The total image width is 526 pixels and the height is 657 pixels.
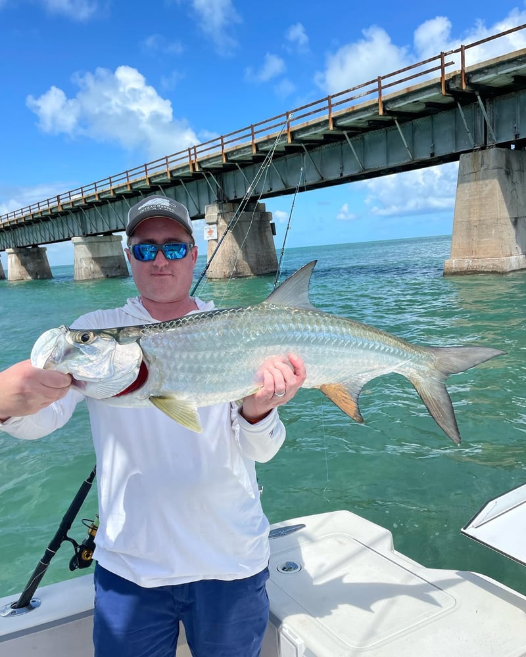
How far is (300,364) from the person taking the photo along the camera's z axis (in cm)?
263

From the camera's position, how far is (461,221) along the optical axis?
24422 mm

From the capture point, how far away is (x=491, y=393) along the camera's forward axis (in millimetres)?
8750

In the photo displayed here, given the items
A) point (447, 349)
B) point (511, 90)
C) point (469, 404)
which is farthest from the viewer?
point (511, 90)

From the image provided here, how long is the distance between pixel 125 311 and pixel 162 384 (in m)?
0.67

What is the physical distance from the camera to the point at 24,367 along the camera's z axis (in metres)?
2.07

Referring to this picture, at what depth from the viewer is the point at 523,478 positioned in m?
5.90

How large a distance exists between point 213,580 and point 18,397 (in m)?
1.26

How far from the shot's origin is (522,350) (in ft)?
37.4

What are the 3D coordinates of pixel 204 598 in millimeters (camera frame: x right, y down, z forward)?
(-278, 1290, 2402)

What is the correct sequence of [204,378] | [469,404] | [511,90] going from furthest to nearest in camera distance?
[511,90], [469,404], [204,378]

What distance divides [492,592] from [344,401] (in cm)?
139

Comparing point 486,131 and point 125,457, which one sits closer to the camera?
point 125,457

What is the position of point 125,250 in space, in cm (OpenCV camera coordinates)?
(-83, -47, 304)

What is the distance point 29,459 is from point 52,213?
53.2m

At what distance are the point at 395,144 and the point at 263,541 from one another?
27.1 m

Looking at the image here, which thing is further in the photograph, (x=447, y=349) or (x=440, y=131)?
(x=440, y=131)

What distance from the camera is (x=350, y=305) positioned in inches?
853

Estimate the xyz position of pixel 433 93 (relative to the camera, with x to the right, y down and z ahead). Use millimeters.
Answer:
(7502, -10336, 22094)

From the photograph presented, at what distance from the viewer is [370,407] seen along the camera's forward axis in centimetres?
871

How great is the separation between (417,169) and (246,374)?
1147 inches

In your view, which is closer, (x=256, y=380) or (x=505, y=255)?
(x=256, y=380)

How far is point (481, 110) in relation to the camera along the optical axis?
2267 centimetres
